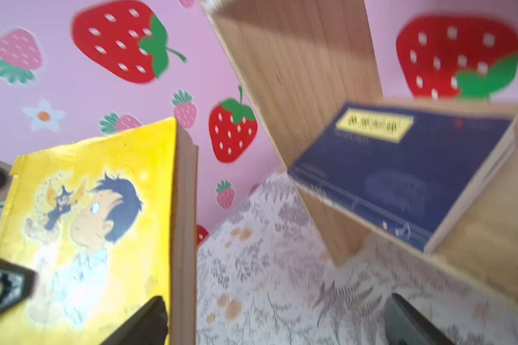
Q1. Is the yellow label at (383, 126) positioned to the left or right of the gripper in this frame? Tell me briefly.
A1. Going by the photo, right.

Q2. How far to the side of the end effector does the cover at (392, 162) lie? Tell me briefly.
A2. Estimate: 12.0 centimeters right.

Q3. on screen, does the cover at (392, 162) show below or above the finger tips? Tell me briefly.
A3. The cover at (392, 162) appears above the finger tips in the photo.

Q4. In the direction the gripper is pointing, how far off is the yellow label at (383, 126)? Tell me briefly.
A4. Around 20.7 centimeters forward.

